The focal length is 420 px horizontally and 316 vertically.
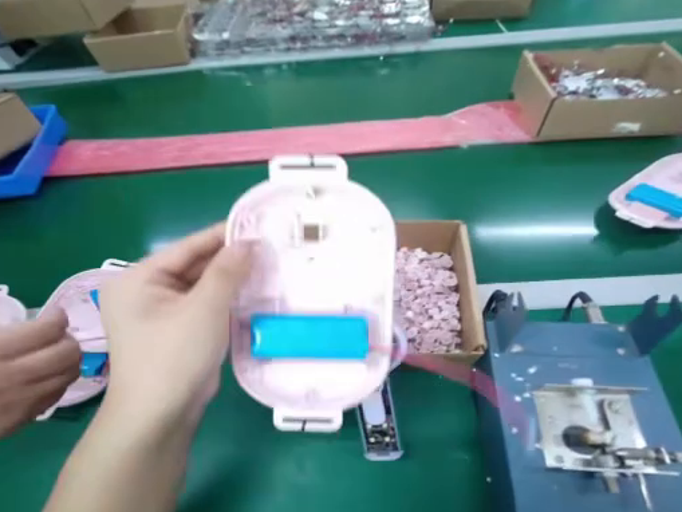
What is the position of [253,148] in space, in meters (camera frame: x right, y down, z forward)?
(-0.126, -0.203, 0.632)

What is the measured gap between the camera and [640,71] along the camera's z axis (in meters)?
0.664

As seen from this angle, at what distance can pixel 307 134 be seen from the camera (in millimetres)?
630

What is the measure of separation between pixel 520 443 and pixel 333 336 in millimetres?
161

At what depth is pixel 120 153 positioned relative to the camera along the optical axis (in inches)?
25.09

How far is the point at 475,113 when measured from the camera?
656mm

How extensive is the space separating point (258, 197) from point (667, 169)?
0.553m

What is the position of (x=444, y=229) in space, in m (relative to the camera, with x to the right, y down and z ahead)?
(0.106, -0.034, 0.441)

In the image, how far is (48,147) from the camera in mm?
645

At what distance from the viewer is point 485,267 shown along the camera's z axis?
1.492m

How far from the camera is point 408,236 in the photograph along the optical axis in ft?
1.476

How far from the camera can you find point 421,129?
2.095ft

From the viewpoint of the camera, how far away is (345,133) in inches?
25.02

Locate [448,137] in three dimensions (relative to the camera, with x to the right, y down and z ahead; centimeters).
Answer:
(15.4, -22.1, 62.9)
